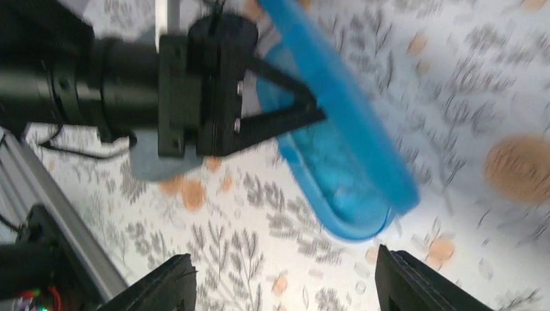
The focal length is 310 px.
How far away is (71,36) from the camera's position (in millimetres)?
165

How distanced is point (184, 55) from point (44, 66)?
7.7 centimetres

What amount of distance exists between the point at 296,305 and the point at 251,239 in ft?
0.203

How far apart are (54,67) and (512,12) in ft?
0.885

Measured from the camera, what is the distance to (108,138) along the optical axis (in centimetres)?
18.8

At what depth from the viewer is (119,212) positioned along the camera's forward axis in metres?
0.348

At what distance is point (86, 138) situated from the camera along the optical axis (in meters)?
0.417

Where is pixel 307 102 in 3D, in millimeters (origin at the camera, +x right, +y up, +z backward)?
(22, 34, -198)

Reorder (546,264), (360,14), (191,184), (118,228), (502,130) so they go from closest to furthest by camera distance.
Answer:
1. (546,264)
2. (502,130)
3. (360,14)
4. (191,184)
5. (118,228)

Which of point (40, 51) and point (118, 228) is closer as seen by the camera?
point (40, 51)

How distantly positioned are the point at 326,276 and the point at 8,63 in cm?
22.4

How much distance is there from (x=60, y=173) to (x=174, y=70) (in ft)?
1.267

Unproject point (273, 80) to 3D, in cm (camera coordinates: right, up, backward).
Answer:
(0.0, 4.5, -18.3)

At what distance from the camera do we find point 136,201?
0.337 m

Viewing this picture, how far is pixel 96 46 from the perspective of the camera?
170 mm

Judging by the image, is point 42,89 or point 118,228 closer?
point 42,89

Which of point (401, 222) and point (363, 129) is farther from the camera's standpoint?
point (401, 222)

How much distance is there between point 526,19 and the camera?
0.181m

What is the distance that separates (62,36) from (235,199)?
0.539 ft

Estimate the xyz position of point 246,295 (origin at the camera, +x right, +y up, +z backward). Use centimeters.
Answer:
(-2.3, -11.3, -24.3)

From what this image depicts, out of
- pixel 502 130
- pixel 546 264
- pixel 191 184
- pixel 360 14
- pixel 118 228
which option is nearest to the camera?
pixel 546 264

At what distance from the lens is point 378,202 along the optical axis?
0.671ft

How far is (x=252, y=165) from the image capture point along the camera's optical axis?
266 mm
